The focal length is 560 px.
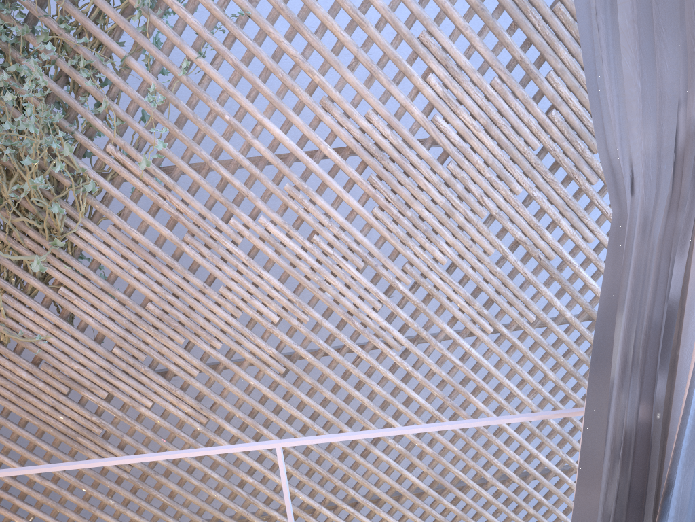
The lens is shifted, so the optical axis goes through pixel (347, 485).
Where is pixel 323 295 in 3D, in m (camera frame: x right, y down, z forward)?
(-0.10, -0.80, 2.36)

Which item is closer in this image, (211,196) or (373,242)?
(211,196)

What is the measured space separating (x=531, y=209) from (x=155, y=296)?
7.77 feet

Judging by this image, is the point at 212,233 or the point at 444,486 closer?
the point at 212,233

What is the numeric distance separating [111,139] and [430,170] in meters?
1.21

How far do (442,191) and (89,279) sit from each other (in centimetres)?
148

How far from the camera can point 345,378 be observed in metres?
2.57

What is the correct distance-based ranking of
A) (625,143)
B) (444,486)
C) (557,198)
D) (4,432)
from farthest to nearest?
(4,432) → (444,486) → (557,198) → (625,143)

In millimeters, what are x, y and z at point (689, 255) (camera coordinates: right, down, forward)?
(435, -293, 712)

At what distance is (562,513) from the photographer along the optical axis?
2942mm

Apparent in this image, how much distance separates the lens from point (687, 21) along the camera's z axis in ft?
2.05

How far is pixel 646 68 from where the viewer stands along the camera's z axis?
2.03 feet

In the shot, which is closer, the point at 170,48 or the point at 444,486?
the point at 170,48

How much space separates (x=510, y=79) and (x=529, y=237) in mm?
570

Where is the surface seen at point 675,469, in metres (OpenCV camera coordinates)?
(0.48, -0.02, 0.81)

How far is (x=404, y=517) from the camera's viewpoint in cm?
290

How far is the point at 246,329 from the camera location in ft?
7.81

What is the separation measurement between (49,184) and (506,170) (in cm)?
177

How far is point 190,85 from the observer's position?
6.62 feet

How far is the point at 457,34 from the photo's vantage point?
2.10 m

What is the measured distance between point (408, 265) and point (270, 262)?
1.90 ft

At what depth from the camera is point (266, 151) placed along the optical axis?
213 cm

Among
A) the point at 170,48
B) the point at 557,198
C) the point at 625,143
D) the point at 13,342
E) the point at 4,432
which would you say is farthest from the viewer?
the point at 4,432
